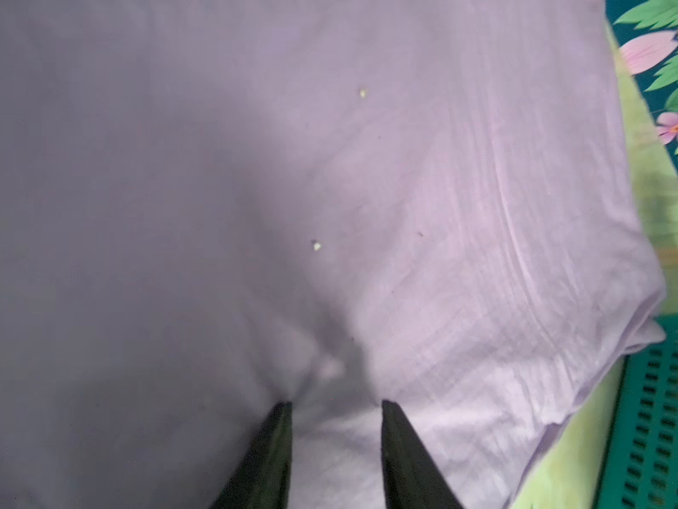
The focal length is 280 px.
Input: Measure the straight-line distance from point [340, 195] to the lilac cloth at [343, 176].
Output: 6 mm
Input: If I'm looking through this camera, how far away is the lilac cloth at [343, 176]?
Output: 98 mm
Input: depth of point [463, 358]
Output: 125 mm
